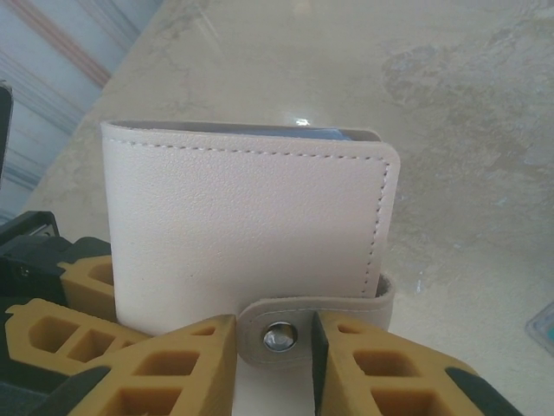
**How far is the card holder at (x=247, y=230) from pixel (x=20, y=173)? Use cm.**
About 64.3 cm.

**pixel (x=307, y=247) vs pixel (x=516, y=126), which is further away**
Pixel (x=516, y=126).

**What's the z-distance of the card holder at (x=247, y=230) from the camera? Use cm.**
About 8.4 cm.

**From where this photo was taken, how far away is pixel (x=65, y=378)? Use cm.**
About 8.5 cm.

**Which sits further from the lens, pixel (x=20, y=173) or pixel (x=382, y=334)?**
Pixel (x=20, y=173).

